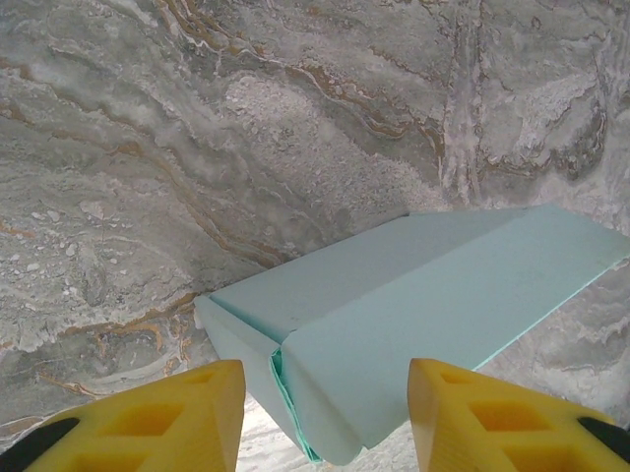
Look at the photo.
Q: Which is nearer to us in this shot, the spot at pixel x=324, y=111 or the spot at pixel x=148, y=365? Reply in plain English.
A: The spot at pixel x=148, y=365 is nearer the lens.
Q: From where the camera is, is the spot at pixel x=220, y=16 the more distant one compared to the spot at pixel x=103, y=40? Answer yes or no.
A: yes
Q: Checking: how far is the spot at pixel x=160, y=313 from the spot at pixel x=148, y=365? Reply in plain English.
A: approx 2.6 centimeters
Q: the depth at the spot at pixel x=160, y=313? Reply in plain English.
A: That's 19.4 centimeters.
Q: Range to the spot at pixel x=183, y=127? Reply in plain English.
A: It's roughly 20.0 centimeters from the lens.
Q: what is distance between the spot at pixel x=220, y=16 and the spot at pixel x=103, y=40
Reply in plain English.
A: Somewhere around 6.2 centimeters.
